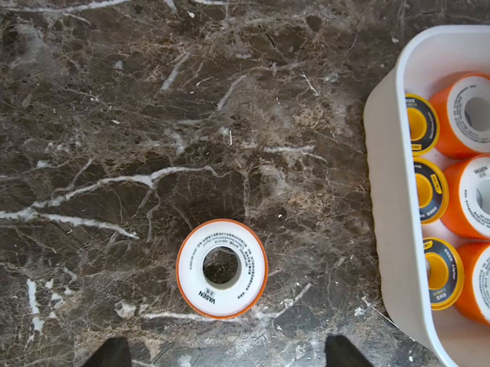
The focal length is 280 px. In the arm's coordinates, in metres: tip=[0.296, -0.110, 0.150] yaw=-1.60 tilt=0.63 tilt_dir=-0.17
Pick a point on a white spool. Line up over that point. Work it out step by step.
White spool: at (224, 300)
Spot straight below the gripper: (209, 288)
Gap right in the image ≈ 0.011 m
Gap up in the image ≈ -0.009 m
Image right, in the arm's axes = (cos(yaw), sin(yaw)) = (cos(-1.60), sin(-1.60)) = (-0.029, -1.000)
Image up, in the arm's axes = (-sin(yaw), cos(yaw)) = (1.000, -0.029)
Move = gap right × image right + gap up × image up = 0.011 × (-0.029, -1.000) + (-0.009) × (1.000, -0.029) = (-0.009, -0.011) m
New position = tip + move = (0.296, -0.110) + (-0.009, -0.011) = (0.287, -0.121) m
Length of the move = √((-0.009)² + (-0.011)²) = 0.014 m
Already lined up (within 0.02 m)? 0.014 < 0.02, so yes
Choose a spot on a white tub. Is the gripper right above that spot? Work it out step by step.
White tub: at (442, 60)
Spot straight below the gripper: (209, 288)
Gap right in the image ≈ 0.196 m
Gap up in the image ≈ 0.176 m
Image right, in the arm's axes = (cos(yaw), sin(yaw)) = (cos(-1.60), sin(-1.60)) = (-0.029, -1.000)
Image up, in the arm's axes = (-sin(yaw), cos(yaw)) = (1.000, -0.029)
Move = gap right × image right + gap up × image up = 0.196 × (-0.029, -1.000) + 0.176 × (1.000, -0.029) = (0.170, -0.201) m
New position = tip + move = (0.296, -0.110) + (0.170, -0.201) = (0.466, -0.311) m
Length of the move = √(0.170² + (-0.201)²) = 0.263 m
Lined up (within 0.02 m)? 0.263 ≥ 0.02, so no
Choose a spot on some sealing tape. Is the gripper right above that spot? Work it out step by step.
Sealing tape: at (475, 106)
Spot straight below the gripper: (209, 288)
Gap right in the image ≈ 0.243 m
Gap up in the image ≈ 0.148 m
Image right, in the arm's axes = (cos(yaw), sin(yaw)) = (cos(-1.60), sin(-1.60)) = (-0.029, -1.000)
Image up, in the arm's axes = (-sin(yaw), cos(yaw)) = (1.000, -0.029)
Move = gap right × image right + gap up × image up = 0.243 × (-0.029, -1.000) + 0.148 × (1.000, -0.029) = (0.141, -0.247) m
New position = tip + move = (0.296, -0.110) + (0.141, -0.247) = (0.437, -0.357) m
Length of the move = √(0.141² + (-0.247)²) = 0.284 m
Lined up (within 0.02 m)? 0.284 ≥ 0.02, so no
